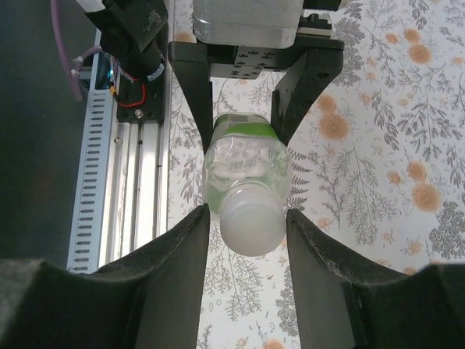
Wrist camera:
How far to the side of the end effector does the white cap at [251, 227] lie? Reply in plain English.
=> My estimate is 0.2 cm to the right.
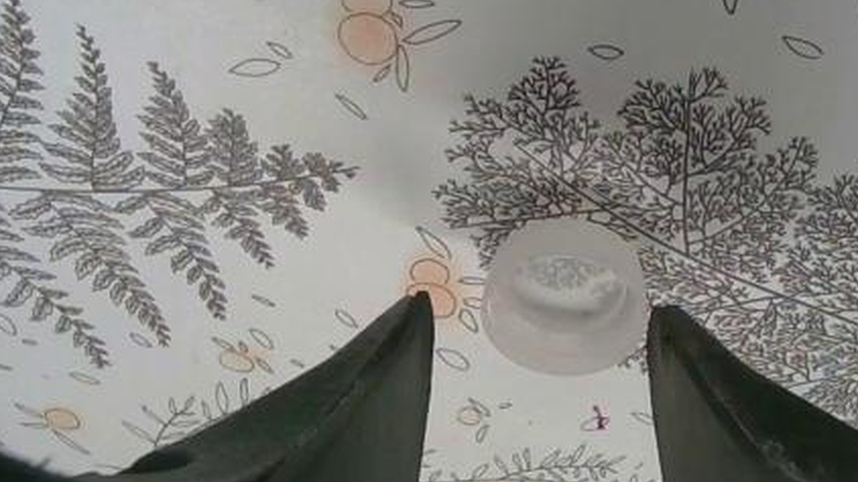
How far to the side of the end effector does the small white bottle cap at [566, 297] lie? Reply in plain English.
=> My estimate is 0.5 cm to the right.
